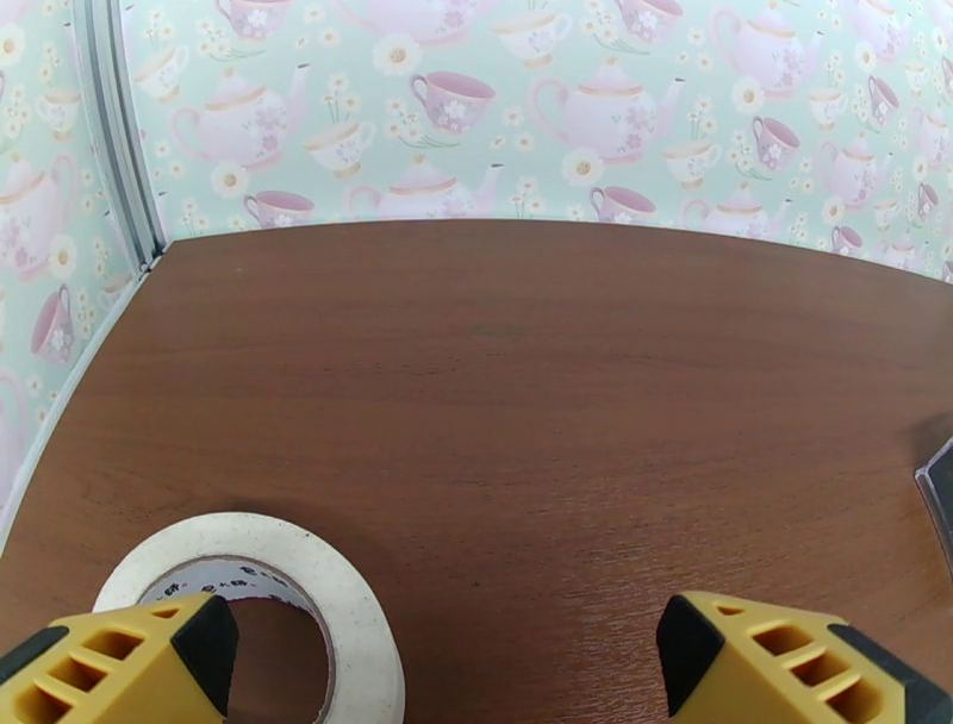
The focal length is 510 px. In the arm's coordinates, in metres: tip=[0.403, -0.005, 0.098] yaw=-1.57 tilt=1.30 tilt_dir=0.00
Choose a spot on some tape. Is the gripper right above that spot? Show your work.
Tape: at (256, 536)
Spot straight below the gripper: (462, 694)
Error right in the picture ≈ -0.072 m
Error up in the picture ≈ 0.045 m
Picture right, in the arm's axes = (cos(yaw), sin(yaw)) = (cos(-1.57), sin(-1.57)) = (0.001, -1.000)
Picture up, in the arm's axes = (-sin(yaw), cos(yaw)) = (1.000, 0.001)
Move = error right * picture right + error up * picture up = -0.072 * (0.001, -1.000) + 0.045 * (1.000, 0.001) = (0.045, 0.072) m
New position = tip + move = (0.403, -0.005) + (0.045, 0.072) = (0.448, 0.067) m
Distance to move = sqrt(0.045^2 + 0.072^2) = 0.085 m
Lined up (within 0.02 m)? 0.085 >= 0.02, so no
